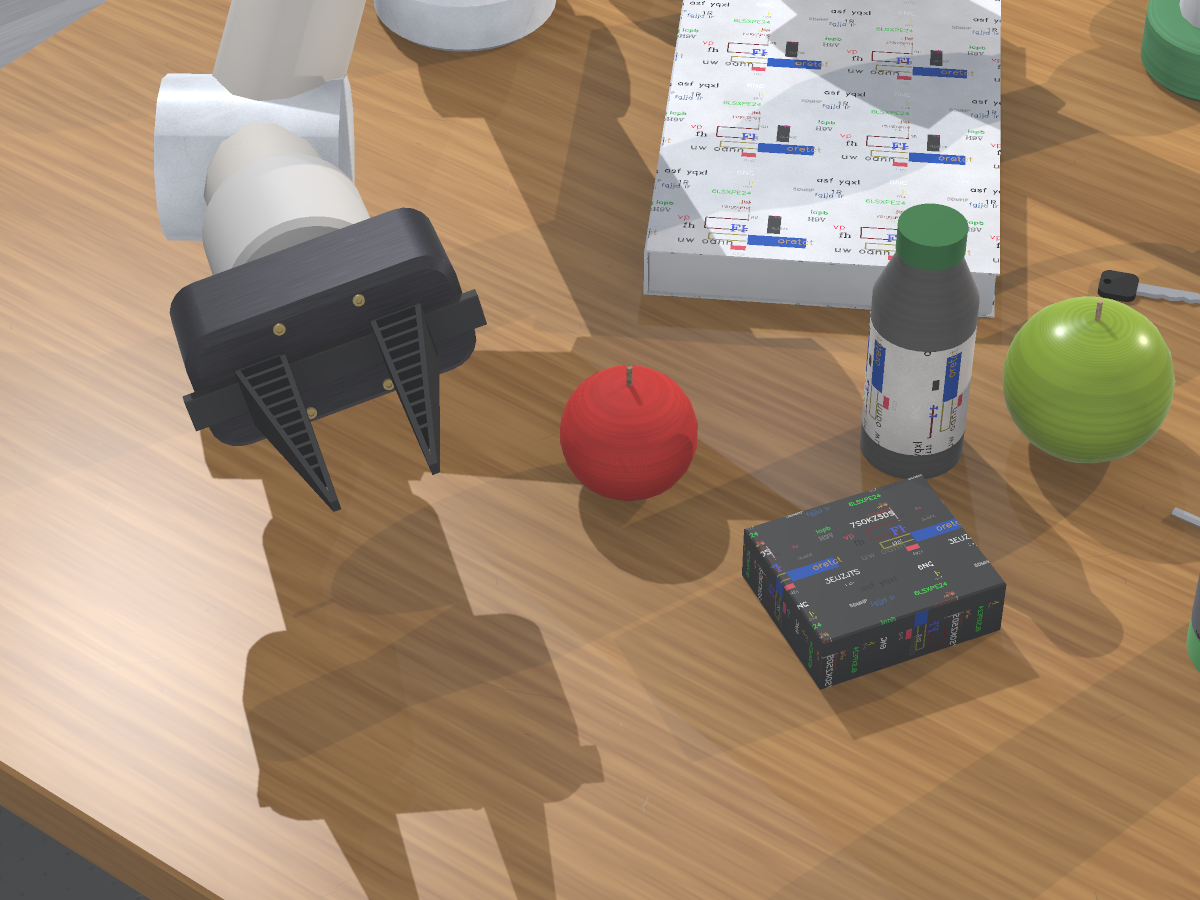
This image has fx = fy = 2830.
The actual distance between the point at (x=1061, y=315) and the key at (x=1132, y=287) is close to 0.4ft.
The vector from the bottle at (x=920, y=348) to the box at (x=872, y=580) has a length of 0.4ft.
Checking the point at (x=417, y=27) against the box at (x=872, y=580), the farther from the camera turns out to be the point at (x=417, y=27).
